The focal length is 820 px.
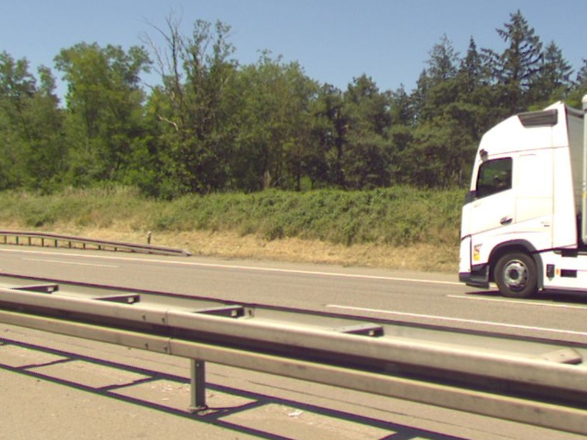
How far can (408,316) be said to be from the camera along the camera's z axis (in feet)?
41.3

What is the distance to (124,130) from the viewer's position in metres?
69.6

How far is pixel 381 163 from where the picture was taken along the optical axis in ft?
259

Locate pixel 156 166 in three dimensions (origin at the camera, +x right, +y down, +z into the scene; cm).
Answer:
(-1197, -459, 7254)

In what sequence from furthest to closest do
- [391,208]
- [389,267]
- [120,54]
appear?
[120,54] > [391,208] > [389,267]

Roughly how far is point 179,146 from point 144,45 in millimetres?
9371

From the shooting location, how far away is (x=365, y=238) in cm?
3114

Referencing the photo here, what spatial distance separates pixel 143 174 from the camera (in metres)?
65.5

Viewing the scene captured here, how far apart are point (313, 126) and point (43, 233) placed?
29126mm

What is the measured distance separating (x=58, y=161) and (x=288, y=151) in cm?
2142

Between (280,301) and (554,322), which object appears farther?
(280,301)

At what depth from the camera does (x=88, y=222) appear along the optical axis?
45838 millimetres

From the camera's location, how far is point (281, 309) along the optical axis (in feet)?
44.3

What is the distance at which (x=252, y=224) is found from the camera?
118 feet

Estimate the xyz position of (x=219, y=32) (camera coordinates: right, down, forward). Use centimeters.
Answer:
(-632, -1559, 6974)

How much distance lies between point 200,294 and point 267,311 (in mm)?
3502

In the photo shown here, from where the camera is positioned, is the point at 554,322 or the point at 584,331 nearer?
the point at 584,331

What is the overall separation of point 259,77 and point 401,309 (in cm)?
5755

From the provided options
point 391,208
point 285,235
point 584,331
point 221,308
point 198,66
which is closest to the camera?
point 584,331

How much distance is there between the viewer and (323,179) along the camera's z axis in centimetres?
7948

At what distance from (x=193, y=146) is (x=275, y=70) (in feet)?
32.5

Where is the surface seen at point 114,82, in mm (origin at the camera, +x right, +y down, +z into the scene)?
(-15225, -11436, 70348)

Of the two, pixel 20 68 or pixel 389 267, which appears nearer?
pixel 389 267
